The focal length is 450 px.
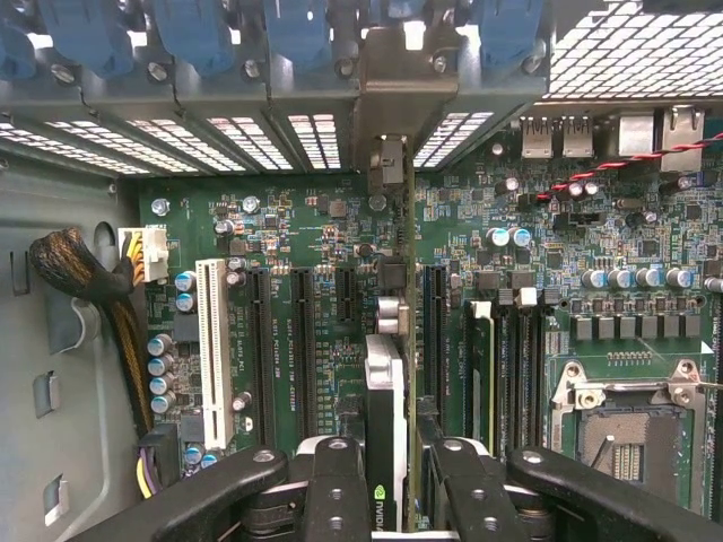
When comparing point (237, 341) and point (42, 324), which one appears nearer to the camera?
point (42, 324)

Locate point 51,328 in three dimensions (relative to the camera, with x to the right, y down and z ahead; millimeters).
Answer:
(-109, 18, 156)

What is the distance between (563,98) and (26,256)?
0.649 ft

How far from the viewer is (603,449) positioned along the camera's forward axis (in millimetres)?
213

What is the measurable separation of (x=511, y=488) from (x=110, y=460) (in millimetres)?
173

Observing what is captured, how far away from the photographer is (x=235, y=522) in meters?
0.090

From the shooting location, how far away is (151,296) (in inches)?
8.17

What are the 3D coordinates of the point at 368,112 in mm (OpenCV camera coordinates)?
(2, -40, 108)

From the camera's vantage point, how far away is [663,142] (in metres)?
0.177

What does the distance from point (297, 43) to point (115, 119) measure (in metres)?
0.053

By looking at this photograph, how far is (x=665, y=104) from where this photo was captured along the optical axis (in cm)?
17.1

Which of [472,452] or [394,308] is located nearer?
[472,452]

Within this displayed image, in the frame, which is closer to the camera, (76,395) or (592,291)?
(76,395)

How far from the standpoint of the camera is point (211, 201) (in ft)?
0.673

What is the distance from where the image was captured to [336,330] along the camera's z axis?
210 millimetres

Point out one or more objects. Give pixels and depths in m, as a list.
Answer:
- gpu (383, 378): 0.134 m
- motherboard (293, 225): 0.206 m

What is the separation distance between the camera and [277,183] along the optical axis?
205 millimetres

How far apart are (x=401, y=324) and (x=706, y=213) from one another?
0.572 feet
